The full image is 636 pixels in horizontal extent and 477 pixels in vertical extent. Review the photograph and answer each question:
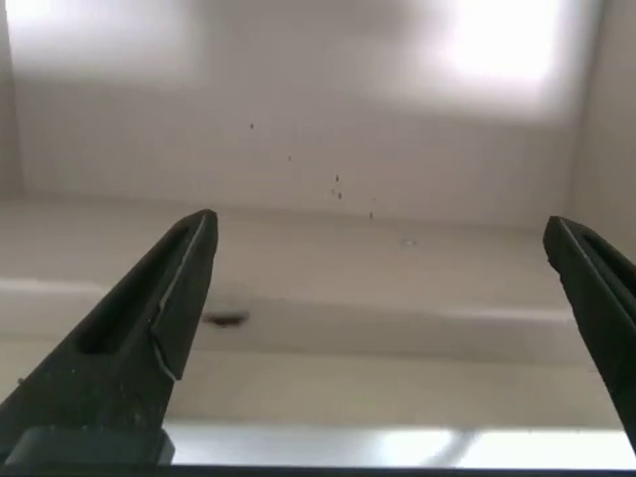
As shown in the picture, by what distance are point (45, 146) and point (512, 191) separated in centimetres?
27.8

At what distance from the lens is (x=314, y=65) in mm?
242

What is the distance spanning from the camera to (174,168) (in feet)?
0.855

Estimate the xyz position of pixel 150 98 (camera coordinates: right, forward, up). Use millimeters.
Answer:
(-93, 250, 78)

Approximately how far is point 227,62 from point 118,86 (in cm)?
6.2

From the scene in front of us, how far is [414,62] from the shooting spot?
240mm

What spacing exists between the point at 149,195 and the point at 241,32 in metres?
0.108

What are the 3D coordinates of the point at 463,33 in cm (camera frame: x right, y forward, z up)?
(8.1, 23.4, 11.4)

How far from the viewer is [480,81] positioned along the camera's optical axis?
242 mm

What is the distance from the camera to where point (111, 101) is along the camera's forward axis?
0.251 meters

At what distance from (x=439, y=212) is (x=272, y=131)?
4.43 inches

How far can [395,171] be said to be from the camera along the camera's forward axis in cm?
25.9

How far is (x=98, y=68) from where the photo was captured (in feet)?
0.807

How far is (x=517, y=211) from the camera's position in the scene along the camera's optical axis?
0.265 m

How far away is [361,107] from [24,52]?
0.606 ft

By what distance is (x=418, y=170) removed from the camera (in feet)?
0.850

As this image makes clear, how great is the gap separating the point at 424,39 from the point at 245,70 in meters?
0.101

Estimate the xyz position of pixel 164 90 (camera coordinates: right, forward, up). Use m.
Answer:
(-0.085, 0.248, 0.083)
